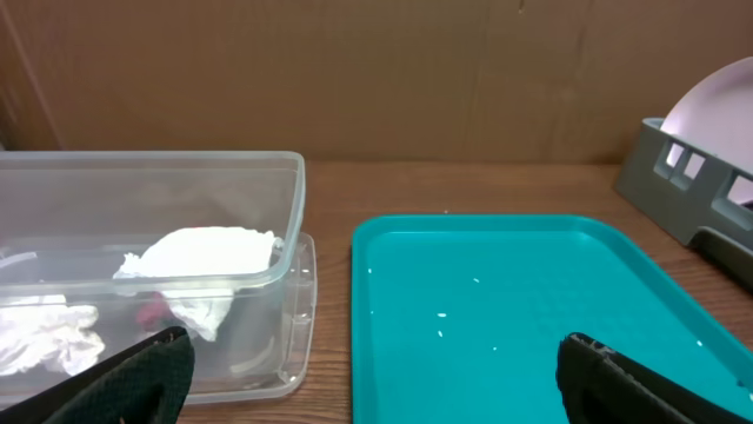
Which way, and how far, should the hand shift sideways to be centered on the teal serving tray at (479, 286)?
right: 3.7 in
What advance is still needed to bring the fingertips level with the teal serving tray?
~8.7 in
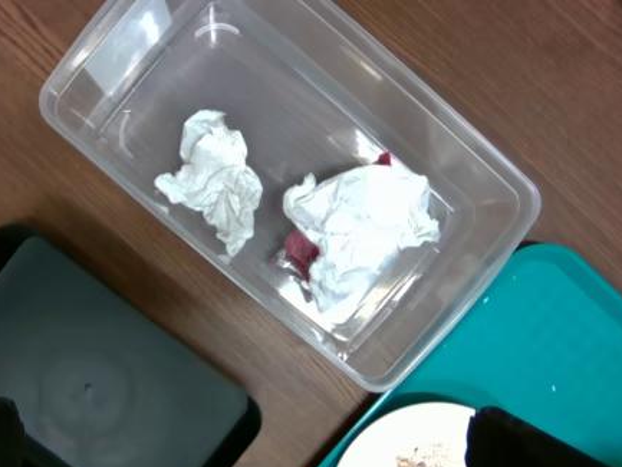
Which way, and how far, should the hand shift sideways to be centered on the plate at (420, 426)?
right: 6.1 in
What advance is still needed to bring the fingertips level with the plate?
~9.4 in
